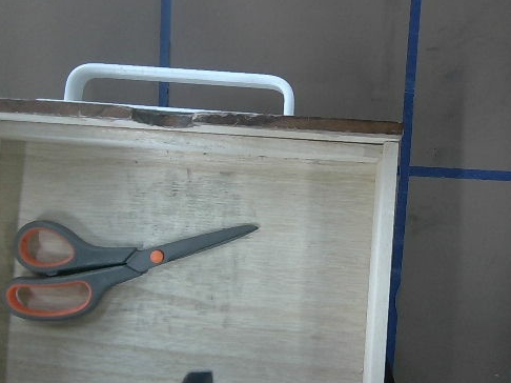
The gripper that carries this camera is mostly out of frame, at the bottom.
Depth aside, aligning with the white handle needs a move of 0.183 metres to the left and 0.130 metres up.
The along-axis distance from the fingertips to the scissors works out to 0.207 metres.
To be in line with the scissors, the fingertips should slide 0.195 metres to the left.
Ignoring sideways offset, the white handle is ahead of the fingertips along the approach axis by 0.199 metres.
